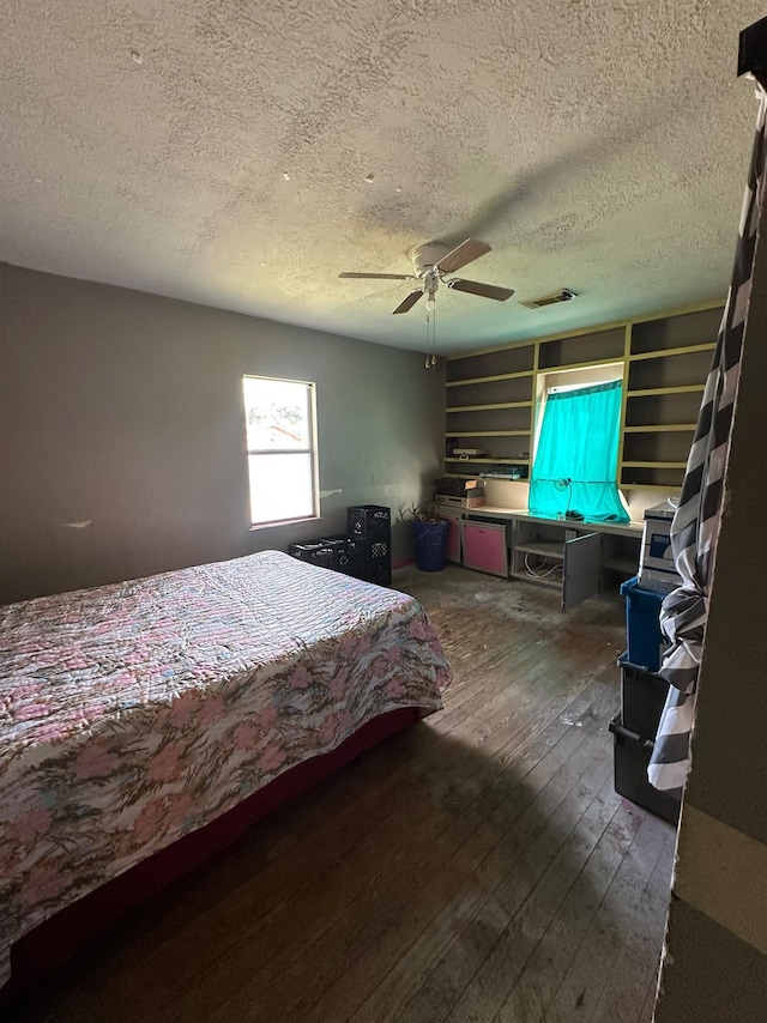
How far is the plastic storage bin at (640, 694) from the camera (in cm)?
167.4
